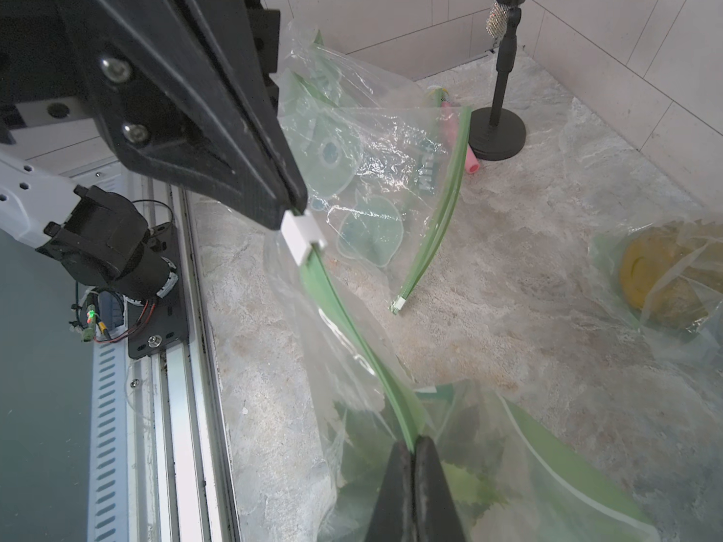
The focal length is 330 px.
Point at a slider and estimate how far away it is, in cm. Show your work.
Location: (303, 234)
Opposite edges: (286, 242), (318, 226)
Size in pixels = √((318 - 286)² + (242 - 226)²) = 36 px
True size ≈ 1.2 cm
Distance from the camera = focal length × true size / size in pixels = 330 × 1.2 / 36 = 11.0 cm
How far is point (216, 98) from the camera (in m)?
0.10
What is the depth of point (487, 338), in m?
0.42
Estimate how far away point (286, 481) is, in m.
0.35
